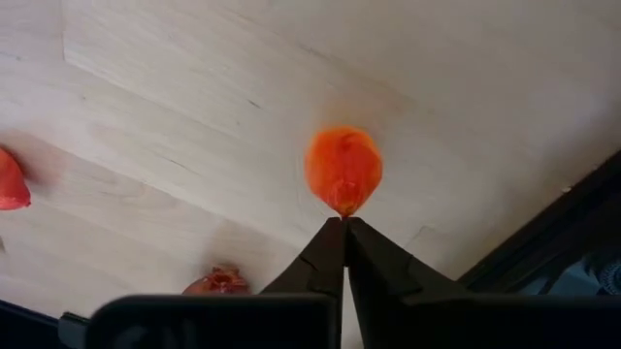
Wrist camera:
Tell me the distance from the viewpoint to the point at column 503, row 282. about 136 mm
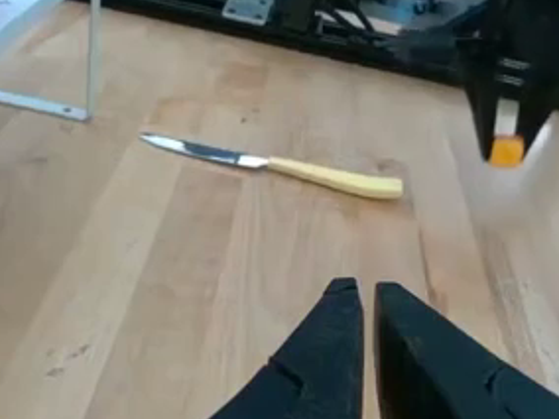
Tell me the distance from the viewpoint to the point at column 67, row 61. about 602 mm
